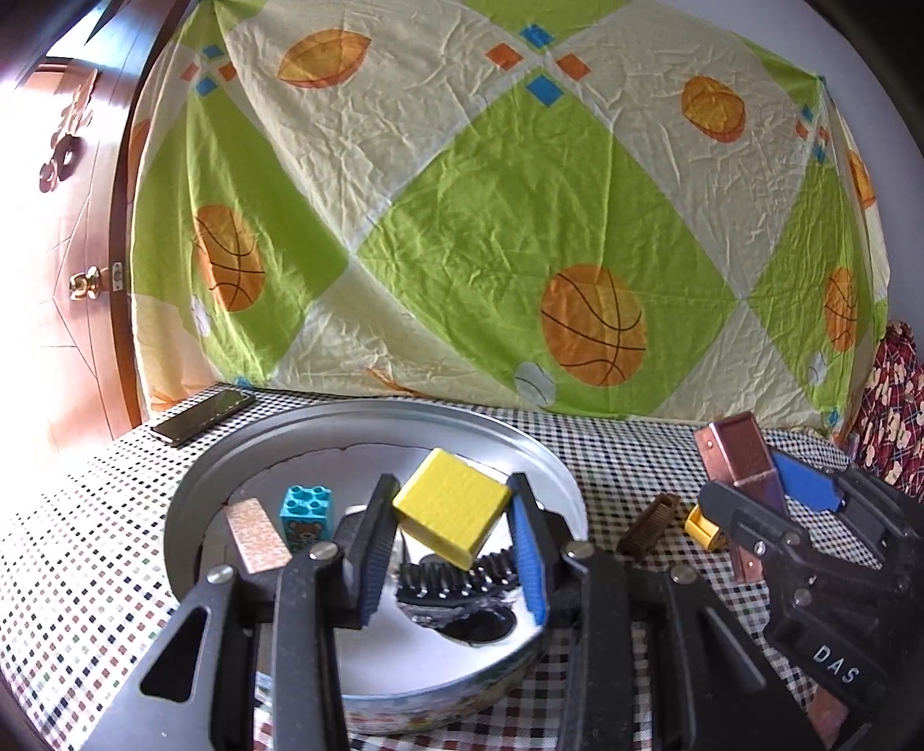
the yellow block seen at x=447, y=506 width estimate: 29 millimetres.
greater camera distance (the yellow block seen at x=447, y=506, the black comb seen at x=428, y=585): The black comb.
the blue brick seen at x=306, y=509 depth value: 204 millimetres.
point-to-point distance the yellow block seen at x=447, y=506–the blue brick seen at x=306, y=509: 145 millimetres.
